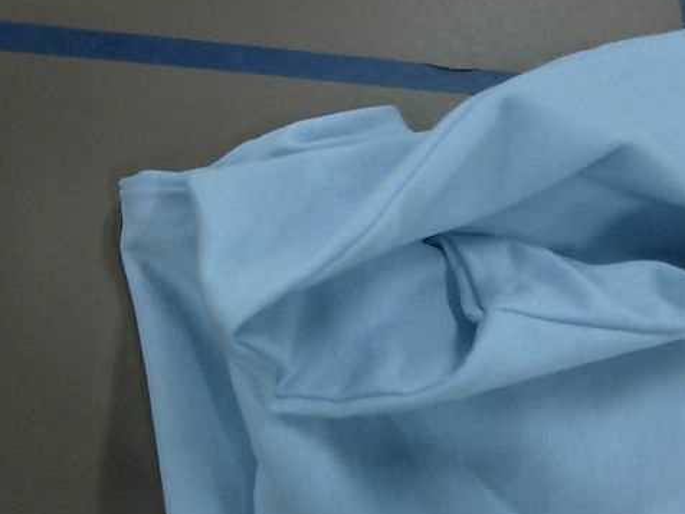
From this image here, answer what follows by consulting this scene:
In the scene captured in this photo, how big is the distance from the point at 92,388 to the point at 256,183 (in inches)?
2.76

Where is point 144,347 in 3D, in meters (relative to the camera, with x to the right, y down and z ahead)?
(-0.053, 0.025, 0.182)

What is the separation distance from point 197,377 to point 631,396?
124 millimetres

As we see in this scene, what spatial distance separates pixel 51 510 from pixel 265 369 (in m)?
0.064

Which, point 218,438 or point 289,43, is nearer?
point 218,438

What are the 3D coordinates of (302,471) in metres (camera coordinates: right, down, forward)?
(-0.010, 0.056, 0.174)

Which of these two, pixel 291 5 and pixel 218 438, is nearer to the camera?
pixel 218 438

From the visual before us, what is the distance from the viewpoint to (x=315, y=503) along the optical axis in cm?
17.3

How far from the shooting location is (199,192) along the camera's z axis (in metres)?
0.183

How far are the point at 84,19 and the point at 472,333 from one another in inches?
5.95

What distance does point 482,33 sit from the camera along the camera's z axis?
0.229m

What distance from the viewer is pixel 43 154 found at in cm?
19.4

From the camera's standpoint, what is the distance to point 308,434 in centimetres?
17.8

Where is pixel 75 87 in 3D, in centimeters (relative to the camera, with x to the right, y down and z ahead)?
(-7.9, -5.1, 20.1)

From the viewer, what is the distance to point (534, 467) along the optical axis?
0.183 m

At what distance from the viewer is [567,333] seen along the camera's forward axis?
0.184 m

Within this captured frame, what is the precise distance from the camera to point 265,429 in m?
0.176

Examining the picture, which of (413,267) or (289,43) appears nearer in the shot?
(413,267)

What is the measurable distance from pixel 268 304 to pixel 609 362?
10.2 cm

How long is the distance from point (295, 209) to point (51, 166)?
0.236 ft

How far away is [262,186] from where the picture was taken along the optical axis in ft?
0.612
